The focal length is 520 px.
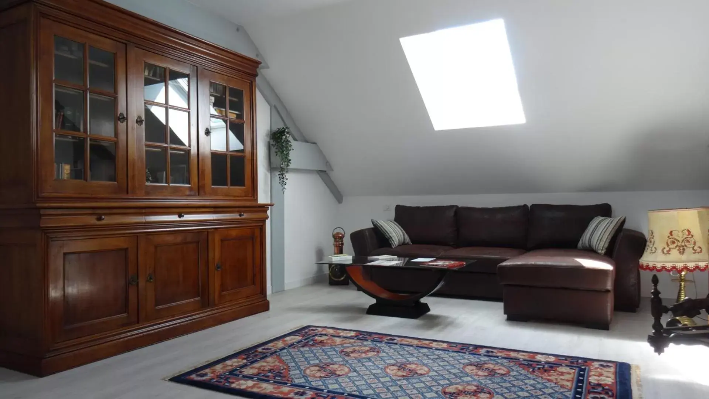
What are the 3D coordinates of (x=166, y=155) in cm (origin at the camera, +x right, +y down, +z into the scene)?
(-131, -31, 364)

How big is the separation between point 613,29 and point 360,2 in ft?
6.39

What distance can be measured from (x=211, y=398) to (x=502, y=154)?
375 cm

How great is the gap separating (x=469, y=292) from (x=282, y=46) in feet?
9.67

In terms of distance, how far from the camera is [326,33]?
4719mm

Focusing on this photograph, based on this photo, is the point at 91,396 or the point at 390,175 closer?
the point at 91,396

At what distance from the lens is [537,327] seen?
3.76 metres

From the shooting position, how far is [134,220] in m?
3.31

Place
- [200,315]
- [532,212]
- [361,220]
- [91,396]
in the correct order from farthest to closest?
[361,220] → [532,212] → [200,315] → [91,396]

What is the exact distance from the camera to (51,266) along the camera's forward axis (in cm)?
286

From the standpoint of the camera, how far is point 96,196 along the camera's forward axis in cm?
313

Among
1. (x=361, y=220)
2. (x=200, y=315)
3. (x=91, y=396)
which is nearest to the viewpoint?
(x=91, y=396)

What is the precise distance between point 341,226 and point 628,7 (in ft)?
13.0

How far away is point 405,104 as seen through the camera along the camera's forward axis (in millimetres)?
5082

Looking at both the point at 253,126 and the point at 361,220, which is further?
the point at 361,220

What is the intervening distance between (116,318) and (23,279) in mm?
563

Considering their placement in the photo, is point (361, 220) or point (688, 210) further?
point (361, 220)

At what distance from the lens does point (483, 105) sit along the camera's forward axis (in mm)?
5246

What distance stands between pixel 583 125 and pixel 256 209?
296 centimetres

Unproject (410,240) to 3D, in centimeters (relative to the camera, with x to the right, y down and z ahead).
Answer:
(62, 45, 573)

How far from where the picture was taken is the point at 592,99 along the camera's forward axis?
14.4 ft

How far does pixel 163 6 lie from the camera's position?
13.5 feet

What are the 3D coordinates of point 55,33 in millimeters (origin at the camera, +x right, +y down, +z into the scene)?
(-1696, -939, 2959)
